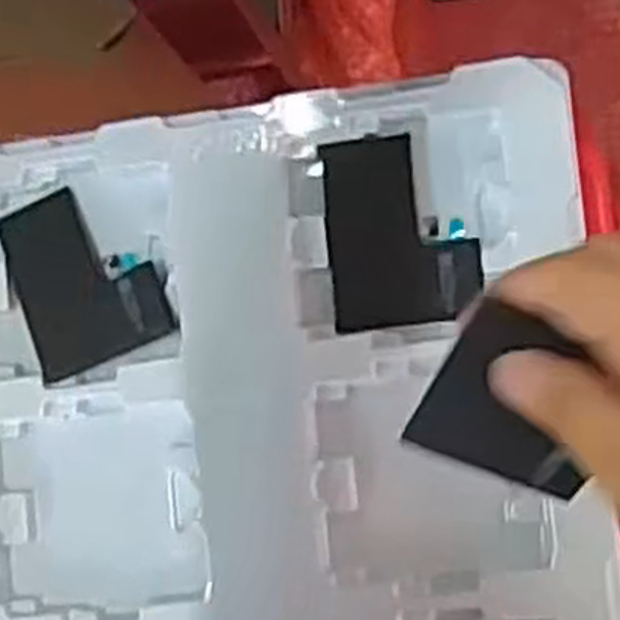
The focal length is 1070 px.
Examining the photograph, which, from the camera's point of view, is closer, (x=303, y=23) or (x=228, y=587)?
(x=228, y=587)

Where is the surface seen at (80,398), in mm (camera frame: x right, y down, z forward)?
(-97, 38, 457)

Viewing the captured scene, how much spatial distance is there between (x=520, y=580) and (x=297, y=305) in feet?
0.464

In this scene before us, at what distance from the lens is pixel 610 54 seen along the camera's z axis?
924mm

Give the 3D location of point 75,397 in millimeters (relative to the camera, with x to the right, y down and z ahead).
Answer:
(-98, 37, 457)

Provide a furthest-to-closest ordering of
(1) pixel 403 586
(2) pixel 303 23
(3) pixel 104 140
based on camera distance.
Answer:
(2) pixel 303 23, (3) pixel 104 140, (1) pixel 403 586

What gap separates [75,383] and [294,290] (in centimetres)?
10.2

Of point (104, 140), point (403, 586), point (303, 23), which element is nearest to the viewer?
point (403, 586)

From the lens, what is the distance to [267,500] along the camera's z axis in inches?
16.81

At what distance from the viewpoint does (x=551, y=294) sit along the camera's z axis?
28.5cm

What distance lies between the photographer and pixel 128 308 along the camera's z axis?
0.452 m

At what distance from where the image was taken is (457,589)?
1.355 ft

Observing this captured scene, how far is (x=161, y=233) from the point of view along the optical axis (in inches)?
17.95

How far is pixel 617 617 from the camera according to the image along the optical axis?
390 mm

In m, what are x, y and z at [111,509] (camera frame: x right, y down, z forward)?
(-0.084, 0.085, 0.453)

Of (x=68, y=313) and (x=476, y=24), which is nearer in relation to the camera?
(x=68, y=313)

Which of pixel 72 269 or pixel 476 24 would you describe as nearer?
pixel 72 269

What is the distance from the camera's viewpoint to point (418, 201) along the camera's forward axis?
44.0cm

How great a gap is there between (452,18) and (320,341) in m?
0.580

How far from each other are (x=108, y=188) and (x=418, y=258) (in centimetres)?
13.3

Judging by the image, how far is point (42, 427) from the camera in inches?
18.15

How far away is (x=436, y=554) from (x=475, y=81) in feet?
0.616

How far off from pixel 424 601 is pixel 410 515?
0.112 ft
